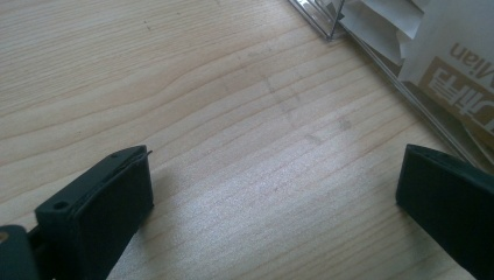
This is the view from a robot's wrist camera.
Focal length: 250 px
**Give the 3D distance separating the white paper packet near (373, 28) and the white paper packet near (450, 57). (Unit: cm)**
Roughly 4.2 centimeters in a straight line.

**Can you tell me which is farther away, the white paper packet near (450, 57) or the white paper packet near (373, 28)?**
The farther one is the white paper packet near (373, 28).

